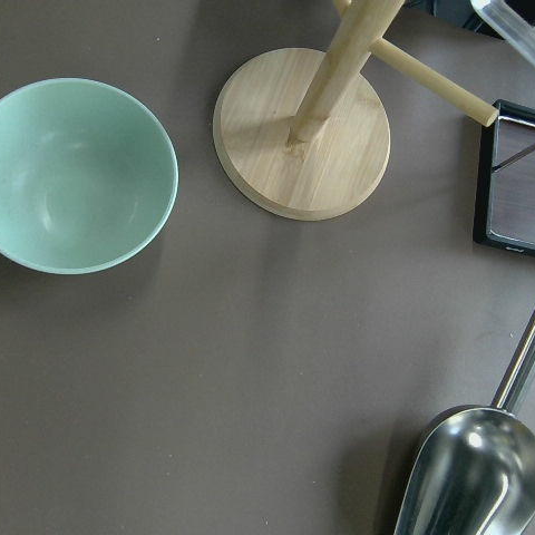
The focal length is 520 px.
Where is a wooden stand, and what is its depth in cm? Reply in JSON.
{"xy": [303, 134], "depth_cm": 40.7}
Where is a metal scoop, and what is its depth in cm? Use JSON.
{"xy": [477, 469], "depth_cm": 37.7}
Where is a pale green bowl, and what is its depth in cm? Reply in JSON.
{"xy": [69, 173], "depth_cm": 38.0}
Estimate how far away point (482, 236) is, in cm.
43.2
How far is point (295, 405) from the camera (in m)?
0.39
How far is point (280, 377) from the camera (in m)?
0.39
